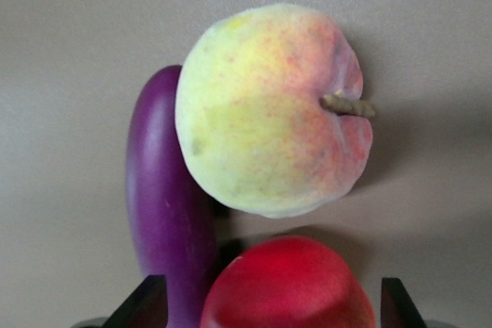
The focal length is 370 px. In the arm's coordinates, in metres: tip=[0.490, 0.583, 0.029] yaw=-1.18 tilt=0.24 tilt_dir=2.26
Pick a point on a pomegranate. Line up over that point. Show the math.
Pomegranate: at (290, 307)
Where the gripper would land: (277, 285)
Offset right in the image ≈ 0.013 m
Offset up in the image ≈ 0.008 m, ignoring height (the point only appears below the landing spot because of the viewpoint)
Image right, in the arm's axes = (cos(yaw), sin(yaw)) = (cos(-1.18), sin(-1.18)) = (0.381, -0.925)
Image up, in the arm's axes = (-sin(yaw), cos(yaw)) = (0.925, 0.381)
Move = offset right × image right + offset up × image up = 0.013 × (0.381, -0.925) + 0.008 × (0.925, 0.381) = (0.012, -0.009) m
Goal = tip + move = (0.490, 0.583) + (0.012, -0.009) = (0.502, 0.574) m
Distance to move = √(0.012² + (-0.009)²) = 0.015 m
Lined up before moving (within 0.02 m)? 0.015 < 0.02, so yes
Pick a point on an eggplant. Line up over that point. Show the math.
Eggplant: at (165, 209)
Where the gripper would land: (277, 285)
Offset right in the image ≈ -0.051 m
Offset up in the image ≈ 0.035 m
Image right, in the arm's axes = (cos(yaw), sin(yaw)) = (cos(-1.18), sin(-1.18)) = (0.381, -0.925)
Image up, in the arm's axes = (-sin(yaw), cos(yaw)) = (0.925, 0.381)
Move = offset right × image right + offset up × image up = -0.051 × (0.381, -0.925) + 0.035 × (0.925, 0.381) = (0.013, 0.061) m
Goal = tip + move = (0.490, 0.583) + (0.013, 0.061) = (0.503, 0.644) m
Distance to move = √(0.013² + 0.061²) = 0.062 m
Lined up before moving (within 0.02 m)? 0.062 ≥ 0.02, so no
